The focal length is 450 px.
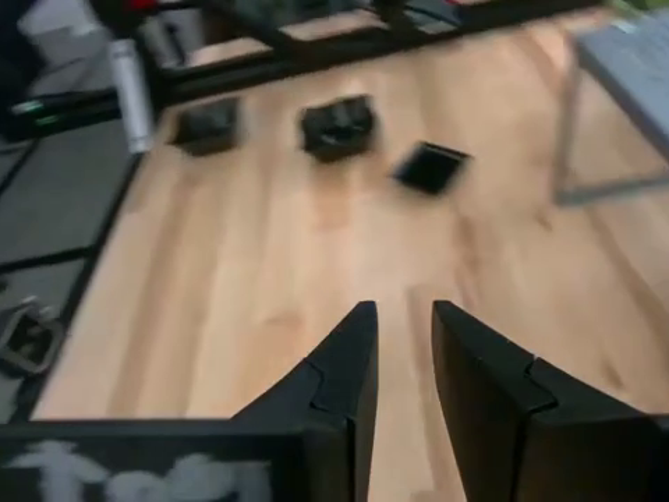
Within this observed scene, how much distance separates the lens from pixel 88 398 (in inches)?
15.23

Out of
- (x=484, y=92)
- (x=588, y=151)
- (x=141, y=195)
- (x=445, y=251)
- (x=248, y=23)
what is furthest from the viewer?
(x=248, y=23)

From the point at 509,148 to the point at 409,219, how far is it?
134mm

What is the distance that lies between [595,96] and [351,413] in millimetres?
529

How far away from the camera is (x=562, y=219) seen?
375 mm

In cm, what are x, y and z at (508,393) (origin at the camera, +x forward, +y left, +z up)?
(6.2, -2.4, -2.0)

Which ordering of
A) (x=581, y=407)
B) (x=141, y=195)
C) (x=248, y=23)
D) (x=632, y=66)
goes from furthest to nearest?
(x=248, y=23) → (x=141, y=195) → (x=632, y=66) → (x=581, y=407)

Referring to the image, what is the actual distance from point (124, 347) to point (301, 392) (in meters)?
0.40

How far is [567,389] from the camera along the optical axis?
63 millimetres

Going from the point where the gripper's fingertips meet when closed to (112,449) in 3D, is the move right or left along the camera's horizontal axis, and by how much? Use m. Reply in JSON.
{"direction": "left", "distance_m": 0.036}

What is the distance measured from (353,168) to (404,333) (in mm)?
215

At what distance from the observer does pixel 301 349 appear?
0.36m

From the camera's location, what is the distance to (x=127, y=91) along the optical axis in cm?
63.5

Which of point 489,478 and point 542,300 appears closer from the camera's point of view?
point 489,478

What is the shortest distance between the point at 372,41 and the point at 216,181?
30.1 centimetres

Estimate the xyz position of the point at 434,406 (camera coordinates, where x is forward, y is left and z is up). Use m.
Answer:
(0.304, -0.068, -0.105)

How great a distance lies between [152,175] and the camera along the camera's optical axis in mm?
589

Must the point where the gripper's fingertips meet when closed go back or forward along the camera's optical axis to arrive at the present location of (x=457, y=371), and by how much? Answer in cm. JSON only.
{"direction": "back", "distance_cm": 2.5}

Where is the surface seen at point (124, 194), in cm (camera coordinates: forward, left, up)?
(57.5, 25.5, 6.9)

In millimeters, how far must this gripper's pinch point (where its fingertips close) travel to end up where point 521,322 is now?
250

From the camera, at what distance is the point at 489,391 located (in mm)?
69

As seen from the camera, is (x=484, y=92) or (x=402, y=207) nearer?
(x=402, y=207)

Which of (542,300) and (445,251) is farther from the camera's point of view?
(445,251)

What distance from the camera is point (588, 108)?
459 millimetres

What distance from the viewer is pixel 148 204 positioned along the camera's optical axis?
548mm

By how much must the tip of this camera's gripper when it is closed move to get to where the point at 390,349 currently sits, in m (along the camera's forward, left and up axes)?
(0.232, -0.024, -0.056)

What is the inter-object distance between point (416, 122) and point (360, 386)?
1.610 feet
